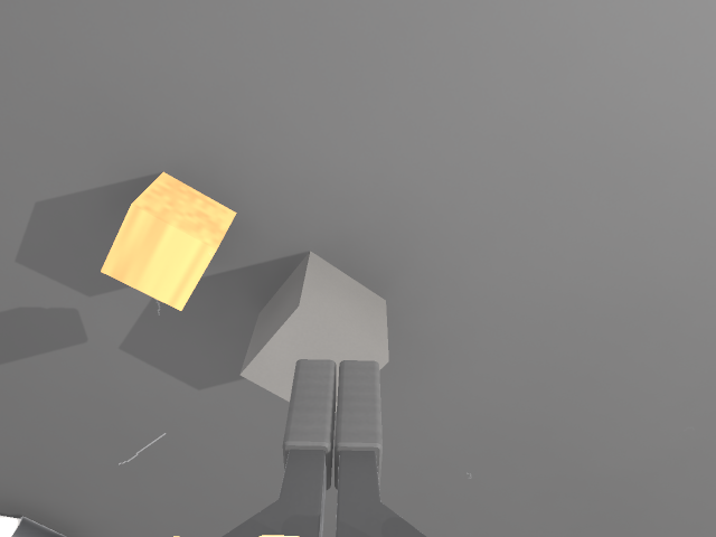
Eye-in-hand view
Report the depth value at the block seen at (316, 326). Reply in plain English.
The range from the camera to the block seen at (316, 326) is 14.1 cm.
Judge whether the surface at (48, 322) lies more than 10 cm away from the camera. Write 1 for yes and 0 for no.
1
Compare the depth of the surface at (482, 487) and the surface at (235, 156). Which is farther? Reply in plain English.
Of the pair the surface at (482, 487) and the surface at (235, 156), the one farther out is the surface at (482, 487).
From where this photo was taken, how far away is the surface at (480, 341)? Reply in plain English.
The camera is separated from the surface at (480, 341) by 18.1 cm.
